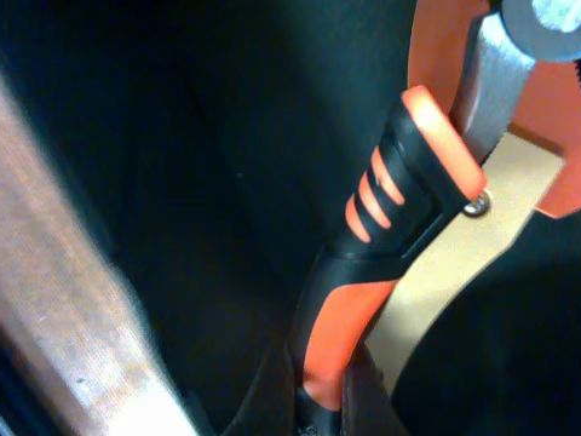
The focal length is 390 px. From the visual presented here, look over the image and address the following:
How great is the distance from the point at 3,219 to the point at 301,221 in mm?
155

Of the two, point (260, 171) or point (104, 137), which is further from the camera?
point (260, 171)

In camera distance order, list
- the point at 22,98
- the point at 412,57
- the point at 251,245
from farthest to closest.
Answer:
the point at 251,245 > the point at 412,57 > the point at 22,98

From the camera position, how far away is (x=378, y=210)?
6.1 cm

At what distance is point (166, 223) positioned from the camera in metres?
0.11

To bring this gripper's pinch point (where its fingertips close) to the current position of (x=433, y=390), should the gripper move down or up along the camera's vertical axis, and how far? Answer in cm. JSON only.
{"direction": "down", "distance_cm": 3.3}

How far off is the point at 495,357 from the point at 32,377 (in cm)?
24.0

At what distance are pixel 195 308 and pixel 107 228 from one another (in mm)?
33

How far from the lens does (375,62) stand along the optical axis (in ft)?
0.45

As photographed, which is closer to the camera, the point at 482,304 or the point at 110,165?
the point at 110,165

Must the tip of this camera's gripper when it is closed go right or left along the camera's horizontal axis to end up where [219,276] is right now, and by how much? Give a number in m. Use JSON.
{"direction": "left", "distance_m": 0.029}

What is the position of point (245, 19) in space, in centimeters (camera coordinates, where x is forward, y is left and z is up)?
(14.4, 1.6, 7.2)

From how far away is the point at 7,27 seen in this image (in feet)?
0.29

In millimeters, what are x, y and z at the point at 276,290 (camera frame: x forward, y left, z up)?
(159, 5, -29)

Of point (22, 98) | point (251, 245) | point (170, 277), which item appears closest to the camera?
point (22, 98)

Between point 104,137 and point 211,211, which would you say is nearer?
point 104,137

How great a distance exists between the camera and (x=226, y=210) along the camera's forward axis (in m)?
0.15

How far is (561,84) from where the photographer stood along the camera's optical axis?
0.11 meters

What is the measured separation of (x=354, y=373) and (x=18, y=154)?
0.630 ft

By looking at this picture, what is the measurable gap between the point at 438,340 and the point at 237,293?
7.9cm

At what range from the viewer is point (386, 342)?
147mm

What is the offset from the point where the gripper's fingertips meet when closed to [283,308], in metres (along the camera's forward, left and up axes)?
(0.063, 0.009, -0.001)

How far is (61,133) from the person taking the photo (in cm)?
9.1

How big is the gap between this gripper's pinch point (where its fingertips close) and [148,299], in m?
0.04

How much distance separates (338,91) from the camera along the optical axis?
0.14 metres

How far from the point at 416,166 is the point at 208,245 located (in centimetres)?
8.5

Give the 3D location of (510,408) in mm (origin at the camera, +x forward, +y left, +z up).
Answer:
(140, -82, -71)
